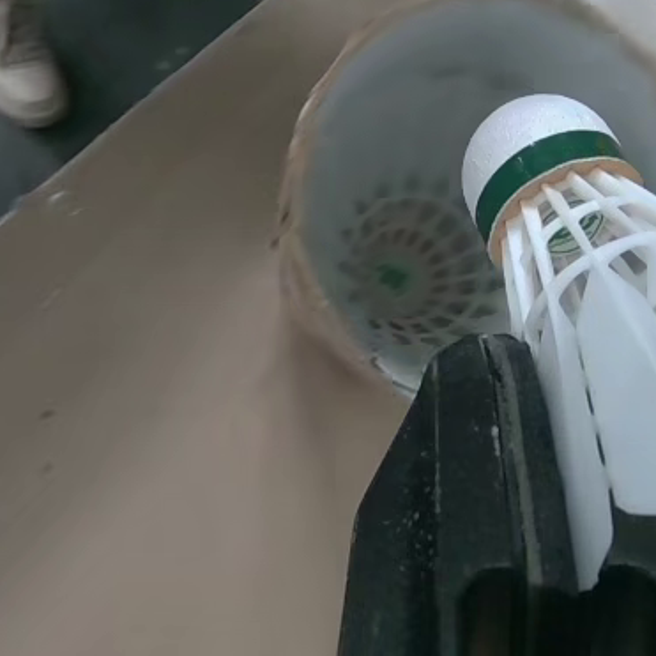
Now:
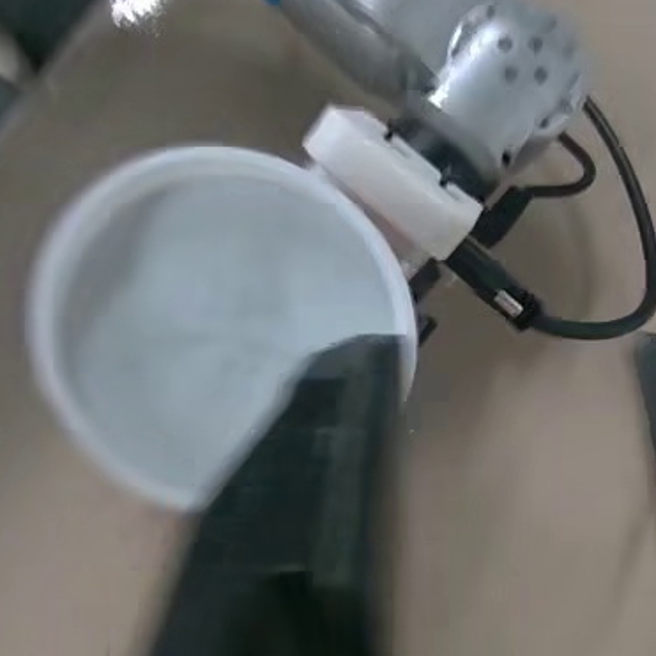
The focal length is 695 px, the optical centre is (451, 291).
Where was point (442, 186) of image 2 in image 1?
moved
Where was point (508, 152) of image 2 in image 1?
moved
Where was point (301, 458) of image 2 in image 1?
on the gripper
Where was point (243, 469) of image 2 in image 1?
on the gripper
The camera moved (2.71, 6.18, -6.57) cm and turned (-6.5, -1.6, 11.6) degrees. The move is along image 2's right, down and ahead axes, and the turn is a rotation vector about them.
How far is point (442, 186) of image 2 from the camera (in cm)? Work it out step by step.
In image 1: it moved, so can't triangulate
Depth by eye ≈ 18.1 cm
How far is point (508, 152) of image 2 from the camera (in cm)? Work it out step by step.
In image 1: it moved, so can't triangulate
Depth by eye ≈ 21.8 cm
